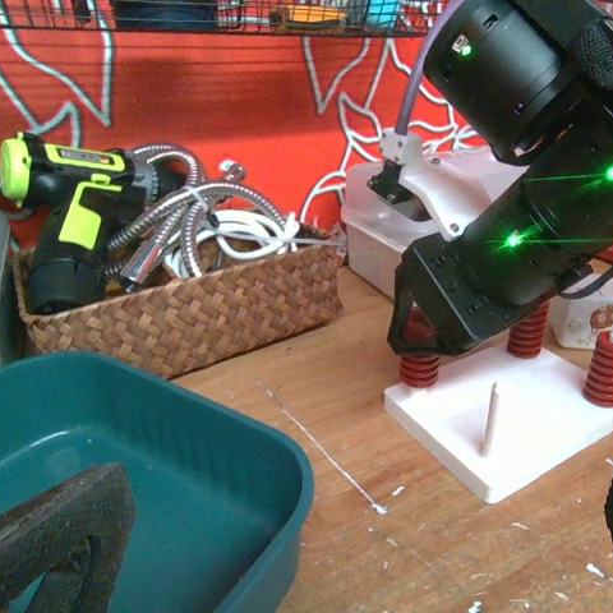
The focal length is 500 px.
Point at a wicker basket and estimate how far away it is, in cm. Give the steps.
Position in the image: (173, 328)
Opposite edges: (20, 315), (341, 309)
Apparent size = √((341 − 20)² + (315 − 309)²) = 321 px
True size ≈ 26.2 cm
Depth = focal length × true size ÷ apparent size = 500 × 26.2 ÷ 321 = 40.8 cm
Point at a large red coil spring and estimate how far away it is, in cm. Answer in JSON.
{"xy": [416, 369], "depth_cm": 36.0}
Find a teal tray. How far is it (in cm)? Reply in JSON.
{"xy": [221, 482], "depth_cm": 30.6}
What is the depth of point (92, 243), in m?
0.396
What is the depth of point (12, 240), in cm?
50.0
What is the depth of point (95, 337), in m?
0.367
